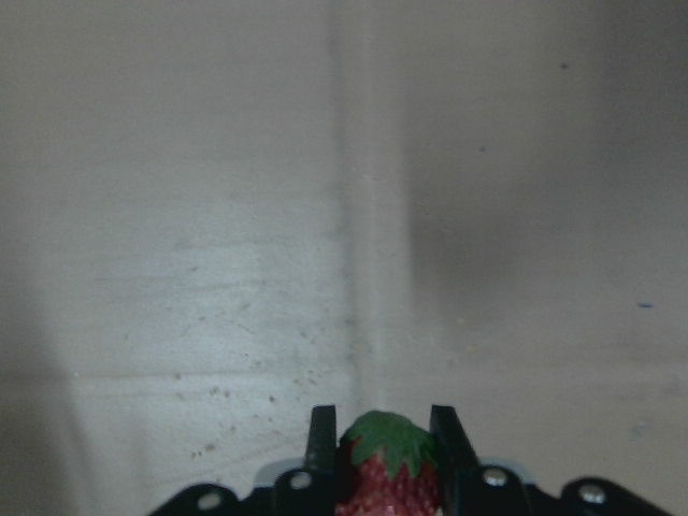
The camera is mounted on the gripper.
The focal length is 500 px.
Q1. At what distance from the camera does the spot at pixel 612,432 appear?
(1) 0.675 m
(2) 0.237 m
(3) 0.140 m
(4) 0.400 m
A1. 2

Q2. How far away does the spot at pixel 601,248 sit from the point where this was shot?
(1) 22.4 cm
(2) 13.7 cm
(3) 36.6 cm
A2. 1

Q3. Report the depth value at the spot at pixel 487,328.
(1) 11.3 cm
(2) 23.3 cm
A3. 2

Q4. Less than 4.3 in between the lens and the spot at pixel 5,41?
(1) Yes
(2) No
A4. 2

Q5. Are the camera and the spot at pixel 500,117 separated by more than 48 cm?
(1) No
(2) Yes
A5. 1

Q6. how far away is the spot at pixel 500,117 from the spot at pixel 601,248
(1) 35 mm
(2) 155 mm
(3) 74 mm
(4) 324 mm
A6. 3

